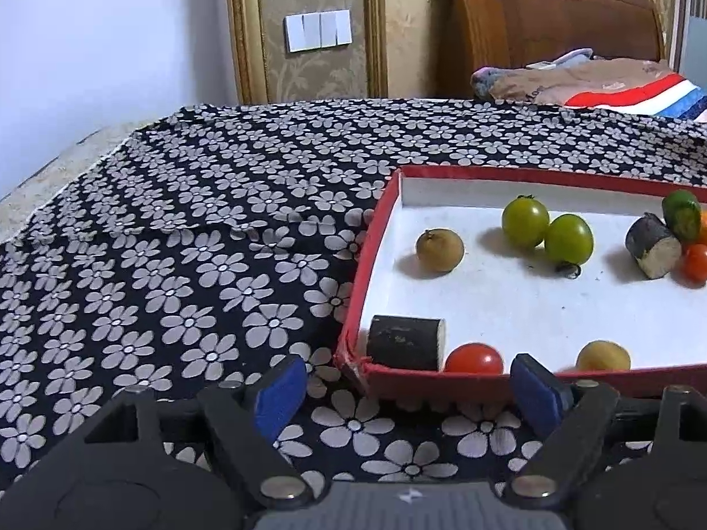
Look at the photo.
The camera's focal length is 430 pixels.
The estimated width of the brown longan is 3.1 cm.
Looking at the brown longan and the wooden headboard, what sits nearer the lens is the brown longan.
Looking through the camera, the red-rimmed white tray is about 24.6 cm away.
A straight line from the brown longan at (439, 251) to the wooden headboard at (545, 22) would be 143.3 cm long.
